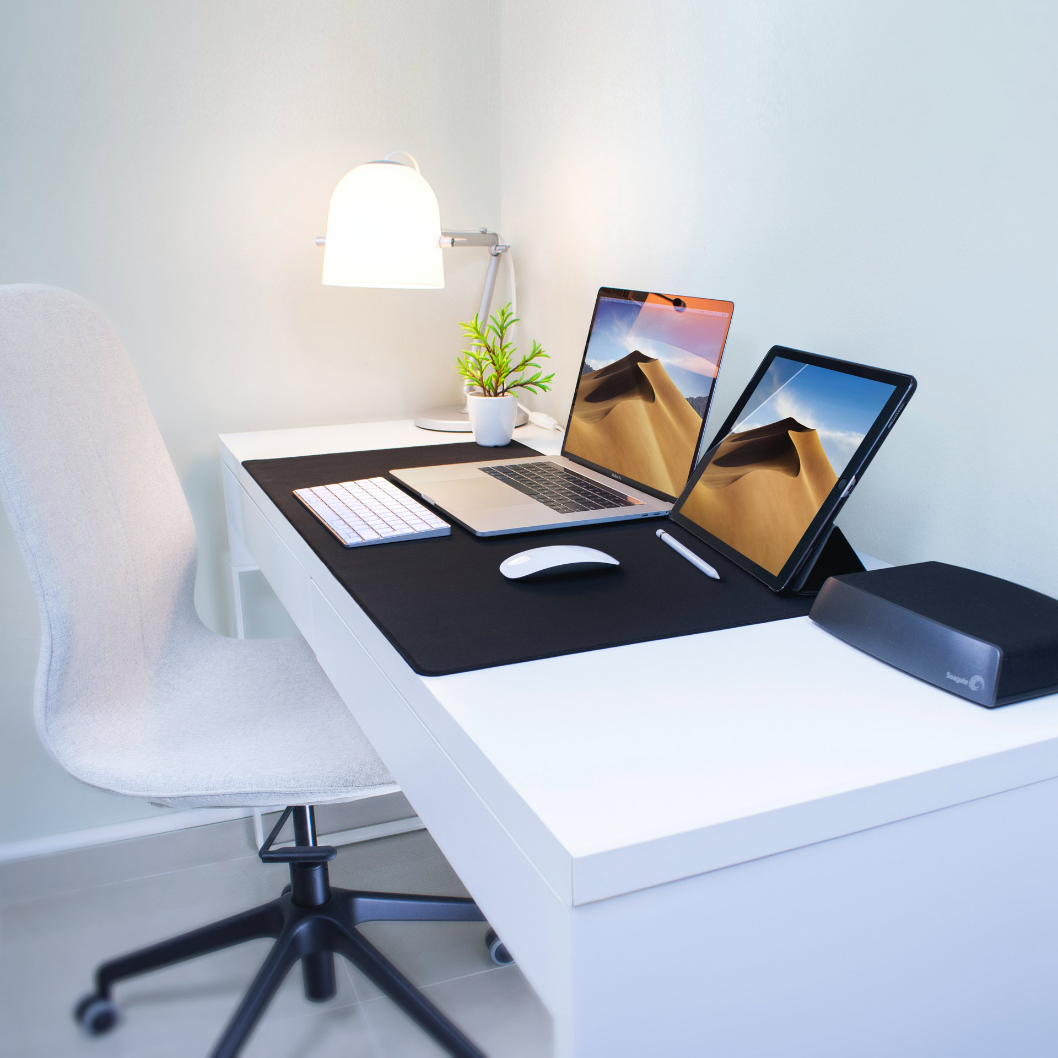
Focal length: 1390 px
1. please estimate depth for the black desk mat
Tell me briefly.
Estimated at 133 cm.
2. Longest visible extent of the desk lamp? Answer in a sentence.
It comes to about 44 cm.
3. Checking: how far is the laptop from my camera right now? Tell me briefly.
Roughly 181 cm from the viewpoint.
